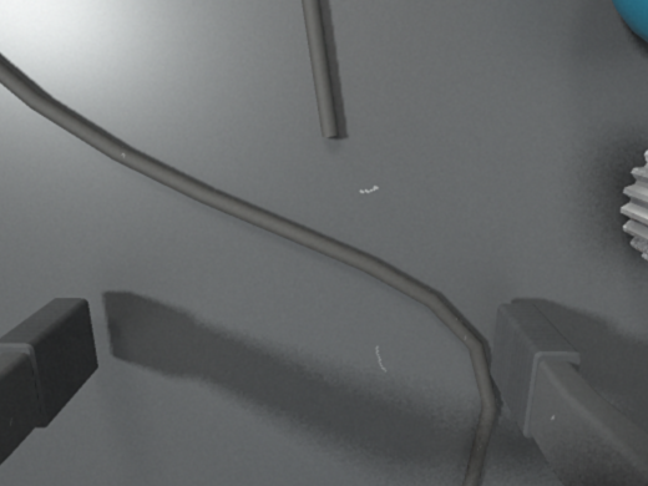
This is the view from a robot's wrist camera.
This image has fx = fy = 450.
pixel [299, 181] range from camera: 10 centimeters
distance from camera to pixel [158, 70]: 9 centimeters
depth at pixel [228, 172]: 10 centimeters
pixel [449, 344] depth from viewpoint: 11 centimeters
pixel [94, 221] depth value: 10 centimeters
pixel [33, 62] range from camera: 9 centimeters
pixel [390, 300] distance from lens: 11 centimeters
